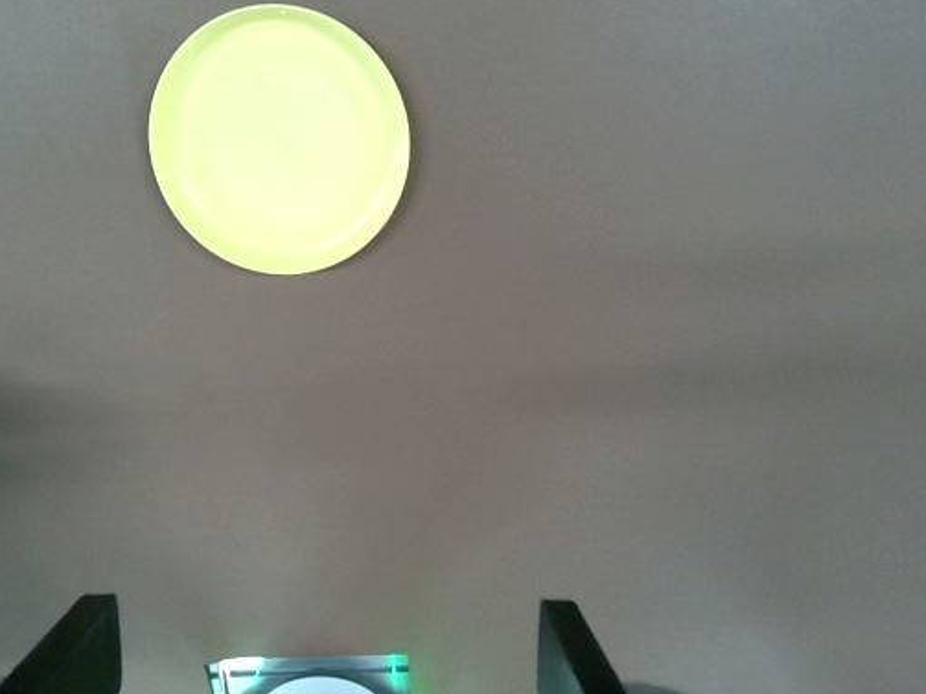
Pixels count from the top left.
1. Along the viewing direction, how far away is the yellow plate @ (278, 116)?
0.511m.
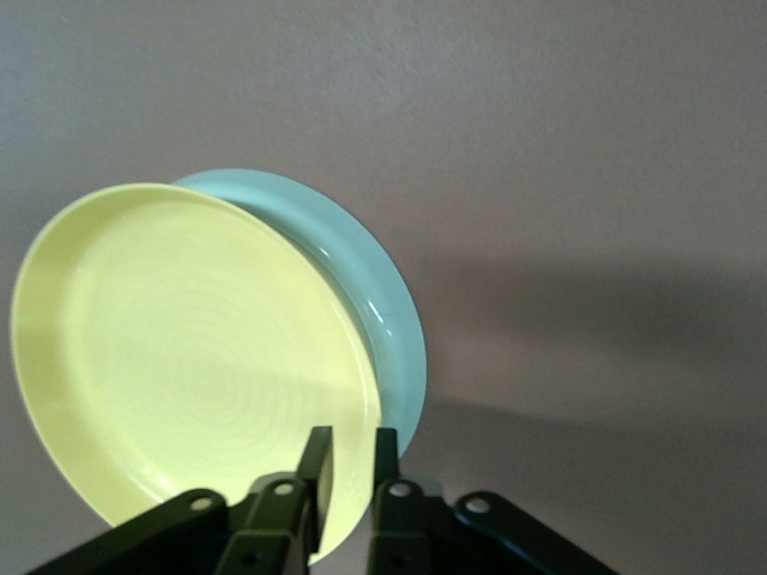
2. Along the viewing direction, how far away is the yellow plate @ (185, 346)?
0.232m.
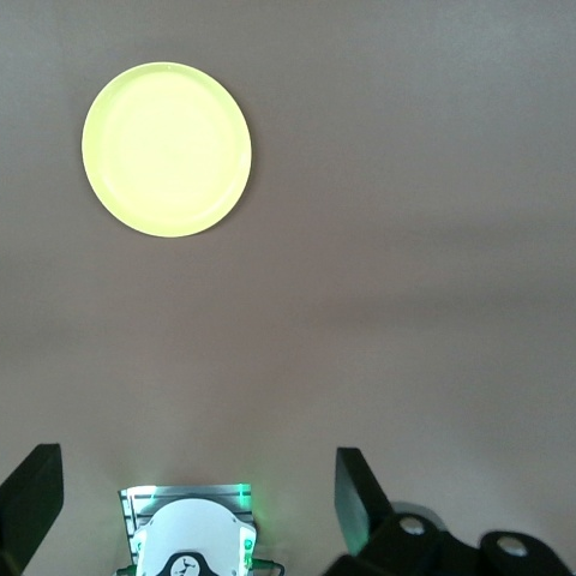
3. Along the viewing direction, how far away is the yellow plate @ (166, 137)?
0.515m.
